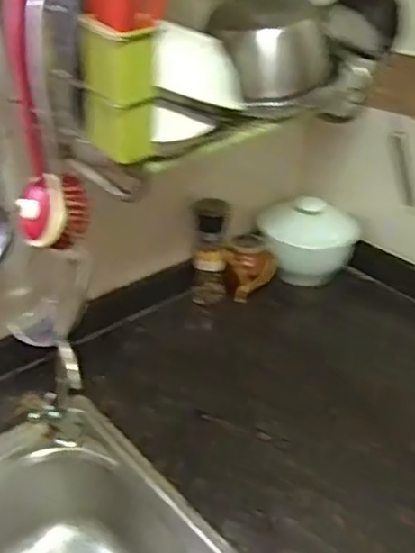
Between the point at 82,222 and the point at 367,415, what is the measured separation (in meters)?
0.526

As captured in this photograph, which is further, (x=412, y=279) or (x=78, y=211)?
(x=412, y=279)

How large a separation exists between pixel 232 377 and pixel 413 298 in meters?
0.369

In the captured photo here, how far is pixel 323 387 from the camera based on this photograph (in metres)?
0.992

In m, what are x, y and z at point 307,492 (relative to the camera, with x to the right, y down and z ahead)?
(0.120, 0.261, 0.794)

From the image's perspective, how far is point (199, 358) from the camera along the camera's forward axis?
101.2 cm

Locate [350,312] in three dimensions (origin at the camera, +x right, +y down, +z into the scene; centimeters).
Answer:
(24.8, 6.1, 113.6)

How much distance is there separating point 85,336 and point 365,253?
1.718 ft

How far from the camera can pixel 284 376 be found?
1000 millimetres

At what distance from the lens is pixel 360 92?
2.844 ft

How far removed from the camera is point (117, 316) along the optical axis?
1.062 m

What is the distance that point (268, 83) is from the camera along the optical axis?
838 millimetres

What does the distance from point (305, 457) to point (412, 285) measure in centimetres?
43.1

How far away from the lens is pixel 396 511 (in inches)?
31.03

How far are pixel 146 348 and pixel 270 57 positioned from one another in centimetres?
48.5

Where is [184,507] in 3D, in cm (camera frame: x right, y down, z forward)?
(-2.9, 27.1, 76.0)

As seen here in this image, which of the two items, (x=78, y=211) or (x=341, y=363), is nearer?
(x=78, y=211)

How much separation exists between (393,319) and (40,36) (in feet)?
2.563

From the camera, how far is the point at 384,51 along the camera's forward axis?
0.863 metres

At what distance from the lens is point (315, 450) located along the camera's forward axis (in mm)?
856
